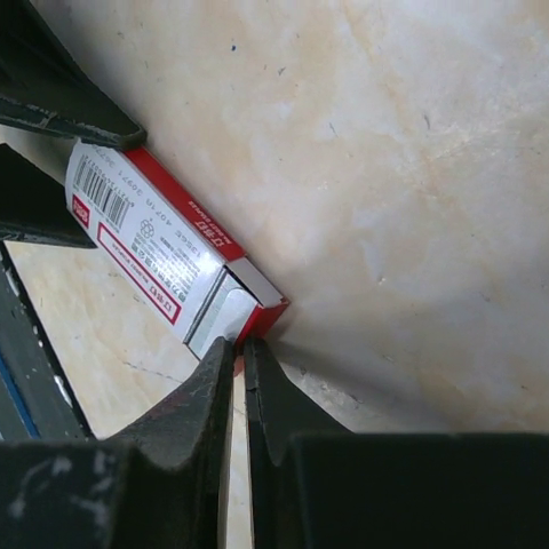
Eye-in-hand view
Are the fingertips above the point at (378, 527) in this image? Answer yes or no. Yes
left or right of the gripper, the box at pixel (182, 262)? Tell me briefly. left
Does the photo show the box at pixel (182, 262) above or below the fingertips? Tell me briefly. In the photo, the box at pixel (182, 262) is above the fingertips.
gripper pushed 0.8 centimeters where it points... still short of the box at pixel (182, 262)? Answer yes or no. Yes
